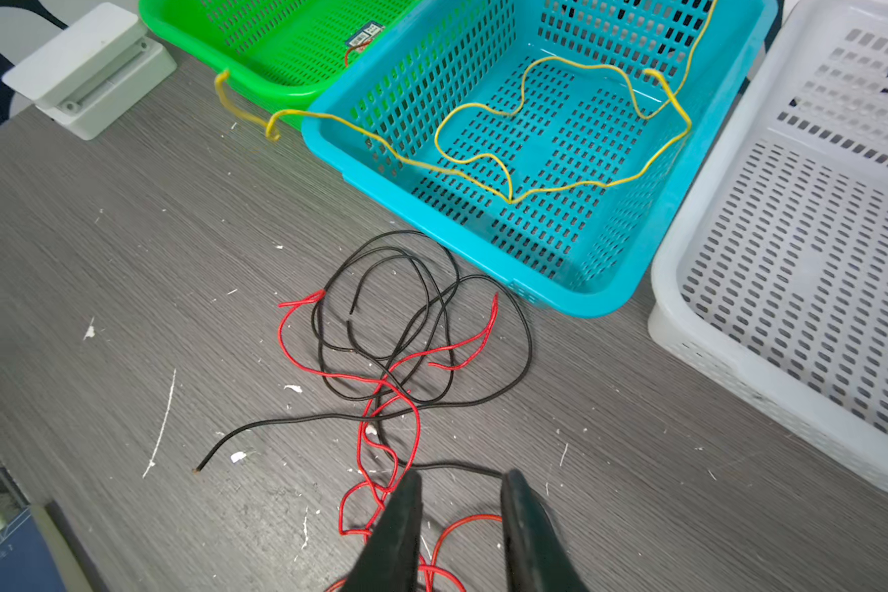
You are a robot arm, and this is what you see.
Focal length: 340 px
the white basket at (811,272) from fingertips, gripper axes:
11.9 inches right / 1.3 inches down / 8.5 inches forward
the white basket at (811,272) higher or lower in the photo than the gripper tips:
Higher
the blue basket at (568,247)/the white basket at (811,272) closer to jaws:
The blue basket
